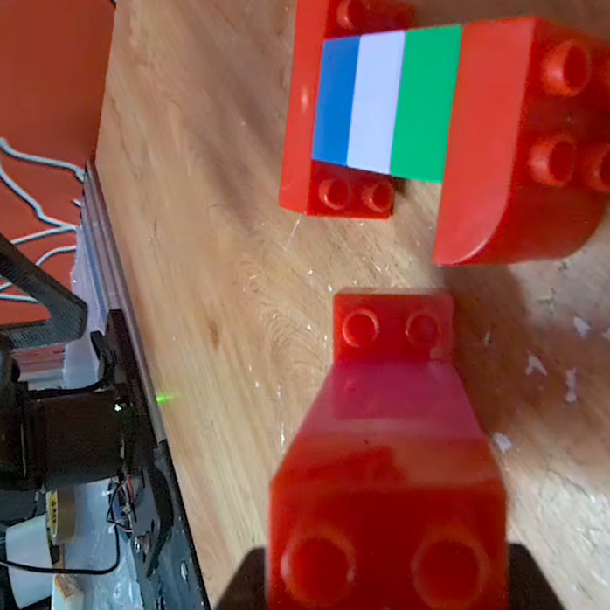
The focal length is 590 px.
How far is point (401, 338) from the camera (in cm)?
15.8
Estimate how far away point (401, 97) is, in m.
0.138
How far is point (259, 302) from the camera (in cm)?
28.1
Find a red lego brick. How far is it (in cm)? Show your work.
Location: (390, 559)
Opposite edges: (269, 533), (504, 535)
Span in the image = √((504 − 269)² + (535 − 533)²) = 235 px
Actual span ≈ 3.1 cm
Distance = focal length × actual span / span in the image = 590 × 3.1 / 235 = 7.8 cm
